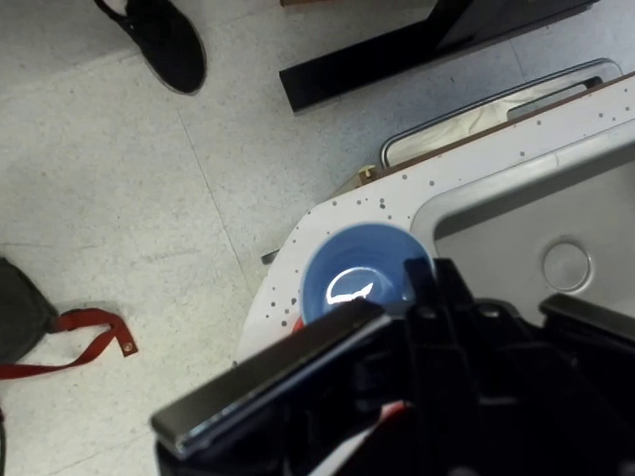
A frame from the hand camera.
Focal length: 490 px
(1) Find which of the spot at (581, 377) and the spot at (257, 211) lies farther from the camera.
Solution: The spot at (257, 211).
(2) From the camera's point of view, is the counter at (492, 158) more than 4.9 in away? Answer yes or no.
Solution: Yes.
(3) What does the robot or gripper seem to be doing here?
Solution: It seems to be reaching toward or handling a bowl beside a sink.
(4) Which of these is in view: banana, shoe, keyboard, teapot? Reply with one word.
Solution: Shoe
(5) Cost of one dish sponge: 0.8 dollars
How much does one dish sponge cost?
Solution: One dish sponge costs 0.8 dollars.
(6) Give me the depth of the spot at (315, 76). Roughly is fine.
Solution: 33 in.
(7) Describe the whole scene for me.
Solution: A dark gripper hangs over a white speckled counter with a blue bowl next to a grey sink. A towel hangs on a metal rail along the counter's edge. On the pale tiled floor there are a black shoe and a dark item with a red strap.
